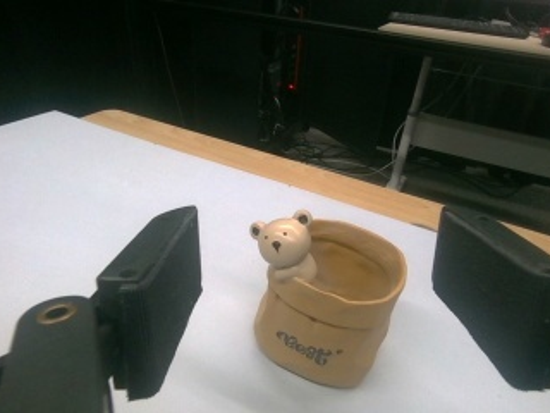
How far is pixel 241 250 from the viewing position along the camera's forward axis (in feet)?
1.085

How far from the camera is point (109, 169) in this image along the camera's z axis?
1.419ft

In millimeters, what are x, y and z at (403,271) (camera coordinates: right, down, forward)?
(71, 36, 207)

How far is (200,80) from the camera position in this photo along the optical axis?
4.843ft

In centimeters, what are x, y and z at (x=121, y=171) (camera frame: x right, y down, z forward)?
(-17.7, -4.1, 43.0)

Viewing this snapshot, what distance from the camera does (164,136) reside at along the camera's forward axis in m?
0.563

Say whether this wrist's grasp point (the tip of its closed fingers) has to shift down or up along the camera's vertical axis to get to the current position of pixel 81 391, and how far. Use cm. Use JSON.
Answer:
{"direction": "down", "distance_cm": 1.7}

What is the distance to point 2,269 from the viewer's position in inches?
11.43

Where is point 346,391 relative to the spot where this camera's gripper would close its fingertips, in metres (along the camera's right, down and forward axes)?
(0.034, 0.106, 0.114)

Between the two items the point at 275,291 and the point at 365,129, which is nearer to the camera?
the point at 275,291

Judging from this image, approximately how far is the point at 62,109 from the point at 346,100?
124.0cm

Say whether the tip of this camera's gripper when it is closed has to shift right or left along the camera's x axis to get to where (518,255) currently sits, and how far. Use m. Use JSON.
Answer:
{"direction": "right", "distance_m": 0.038}

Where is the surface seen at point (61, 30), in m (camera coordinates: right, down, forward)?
(-0.621, -0.511, 1.078)

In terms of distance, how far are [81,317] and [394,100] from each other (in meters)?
1.817

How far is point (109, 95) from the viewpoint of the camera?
1.278 metres

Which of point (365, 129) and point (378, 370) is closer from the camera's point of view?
point (378, 370)

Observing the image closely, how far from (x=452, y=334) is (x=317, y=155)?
1778 millimetres

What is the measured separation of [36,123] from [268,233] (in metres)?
0.485

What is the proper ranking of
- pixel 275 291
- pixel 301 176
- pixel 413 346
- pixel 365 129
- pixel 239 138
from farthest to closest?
pixel 365 129, pixel 239 138, pixel 301 176, pixel 413 346, pixel 275 291

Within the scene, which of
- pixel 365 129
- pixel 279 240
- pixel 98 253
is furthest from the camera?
pixel 365 129

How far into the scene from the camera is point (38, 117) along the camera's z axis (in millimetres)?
536

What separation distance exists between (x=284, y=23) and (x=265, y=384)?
3.417 ft

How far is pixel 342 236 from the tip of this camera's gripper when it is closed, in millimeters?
134

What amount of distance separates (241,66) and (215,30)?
0.167 m

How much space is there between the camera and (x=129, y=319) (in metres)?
0.065

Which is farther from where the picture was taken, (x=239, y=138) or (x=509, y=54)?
(x=239, y=138)

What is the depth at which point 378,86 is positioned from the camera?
1.673 meters
